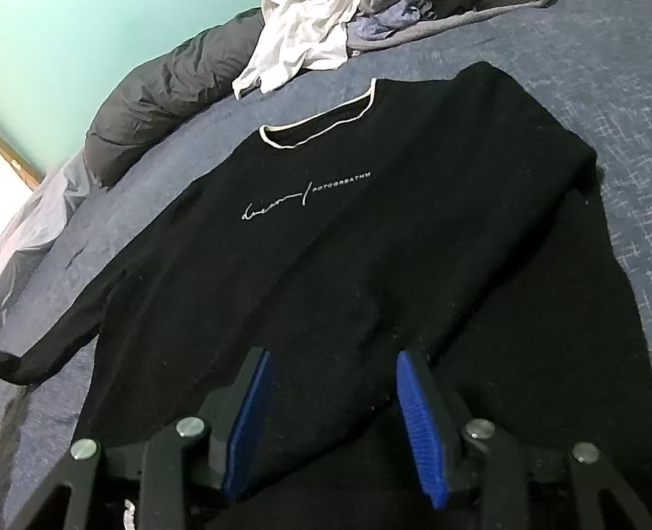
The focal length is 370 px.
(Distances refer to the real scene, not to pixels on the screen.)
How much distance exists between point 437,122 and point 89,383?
43.6 centimetres

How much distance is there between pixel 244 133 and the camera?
566mm

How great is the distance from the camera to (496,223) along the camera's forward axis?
0.180 m

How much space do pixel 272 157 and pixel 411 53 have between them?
0.266 metres

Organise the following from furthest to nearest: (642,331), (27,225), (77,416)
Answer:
(27,225) > (77,416) > (642,331)

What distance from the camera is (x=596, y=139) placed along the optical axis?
0.637 ft

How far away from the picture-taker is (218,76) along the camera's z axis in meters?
0.806

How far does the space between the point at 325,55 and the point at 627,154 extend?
58.7cm

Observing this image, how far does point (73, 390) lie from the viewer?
13.51 inches

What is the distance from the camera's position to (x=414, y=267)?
0.197m

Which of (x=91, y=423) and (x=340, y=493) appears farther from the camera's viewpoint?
(x=91, y=423)

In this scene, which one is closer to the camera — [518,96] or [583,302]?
[583,302]

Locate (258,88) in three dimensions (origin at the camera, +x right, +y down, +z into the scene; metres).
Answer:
(-0.153, -0.392, 0.744)

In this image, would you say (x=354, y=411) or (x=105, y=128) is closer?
(x=354, y=411)

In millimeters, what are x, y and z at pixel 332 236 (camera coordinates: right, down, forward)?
(5, -20, 255)

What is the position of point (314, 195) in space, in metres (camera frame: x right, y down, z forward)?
(-0.010, -0.059, 0.308)

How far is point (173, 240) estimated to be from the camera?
0.390 m

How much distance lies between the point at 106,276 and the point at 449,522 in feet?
1.657

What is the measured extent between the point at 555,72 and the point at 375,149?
0.198 meters

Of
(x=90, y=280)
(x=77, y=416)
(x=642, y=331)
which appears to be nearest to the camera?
(x=642, y=331)

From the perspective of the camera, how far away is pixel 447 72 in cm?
36.9

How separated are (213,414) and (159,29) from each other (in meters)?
1.419

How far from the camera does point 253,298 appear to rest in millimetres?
259
